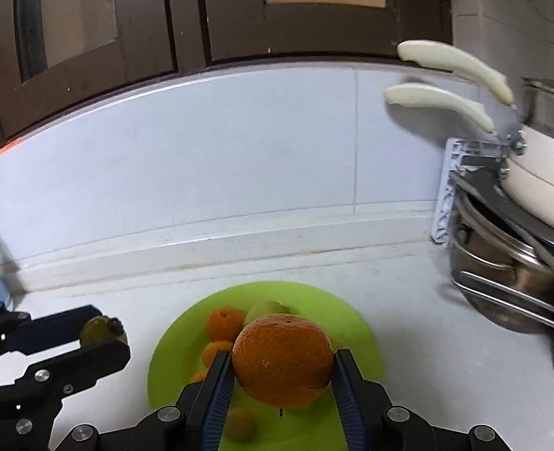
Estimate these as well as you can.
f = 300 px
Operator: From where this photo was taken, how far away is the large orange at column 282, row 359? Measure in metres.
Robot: From where the picture was taken, the large orange at column 282, row 359 is about 0.099 metres away.
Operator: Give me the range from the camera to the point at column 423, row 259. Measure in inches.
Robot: The range from the camera to the point at column 423, row 259 is 15.5 inches.
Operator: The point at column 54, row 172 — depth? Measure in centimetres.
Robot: Looking through the camera, the point at column 54, row 172 is about 33.6 centimetres away.
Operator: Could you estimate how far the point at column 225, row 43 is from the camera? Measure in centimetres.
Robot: The z-distance from the camera to the point at column 225, row 43 is 34.5 centimetres.
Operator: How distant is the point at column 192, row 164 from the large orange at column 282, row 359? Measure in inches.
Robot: A straight line from the large orange at column 282, row 359 to the point at column 192, row 164 would be 12.2 inches long.
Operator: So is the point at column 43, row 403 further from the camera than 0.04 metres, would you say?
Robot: yes
